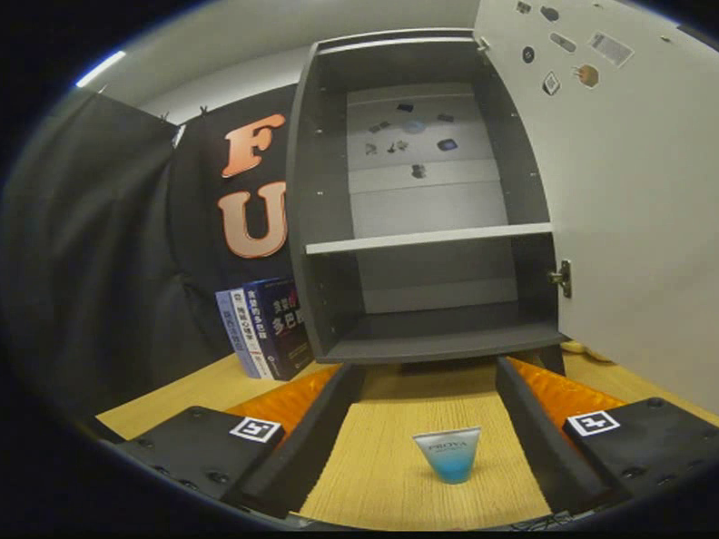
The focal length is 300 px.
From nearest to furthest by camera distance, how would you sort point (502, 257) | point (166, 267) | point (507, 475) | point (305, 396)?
point (305, 396), point (507, 475), point (502, 257), point (166, 267)

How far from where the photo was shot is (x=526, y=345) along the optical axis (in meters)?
0.286

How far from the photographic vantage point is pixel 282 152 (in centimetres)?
83.9

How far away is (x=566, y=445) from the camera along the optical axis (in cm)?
5.6

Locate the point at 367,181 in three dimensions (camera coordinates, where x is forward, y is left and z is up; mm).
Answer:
(558, -10, 197)

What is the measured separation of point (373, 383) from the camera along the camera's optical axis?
16.32 inches

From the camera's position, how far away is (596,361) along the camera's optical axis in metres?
0.313

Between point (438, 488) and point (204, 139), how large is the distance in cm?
129.0

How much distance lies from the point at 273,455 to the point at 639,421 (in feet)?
0.372

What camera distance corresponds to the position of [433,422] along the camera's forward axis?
0.979 feet

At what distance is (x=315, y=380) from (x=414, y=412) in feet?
0.807

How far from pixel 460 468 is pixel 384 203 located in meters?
0.503

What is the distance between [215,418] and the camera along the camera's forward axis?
0.276 feet

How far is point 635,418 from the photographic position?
0.050m

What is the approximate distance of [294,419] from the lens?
0.322ft

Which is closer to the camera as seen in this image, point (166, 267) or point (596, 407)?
point (596, 407)

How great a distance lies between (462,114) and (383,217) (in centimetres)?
29.7

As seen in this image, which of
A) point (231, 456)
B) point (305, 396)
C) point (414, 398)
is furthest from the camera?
point (414, 398)

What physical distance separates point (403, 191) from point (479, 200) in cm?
14.8

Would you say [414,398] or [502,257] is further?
[502,257]

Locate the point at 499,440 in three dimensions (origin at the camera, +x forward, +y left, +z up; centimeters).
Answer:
(23.4, -13.2, -20.6)

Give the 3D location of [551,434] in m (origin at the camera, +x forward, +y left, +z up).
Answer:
(0.065, -0.056, -0.061)

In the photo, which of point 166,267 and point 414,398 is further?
point 166,267
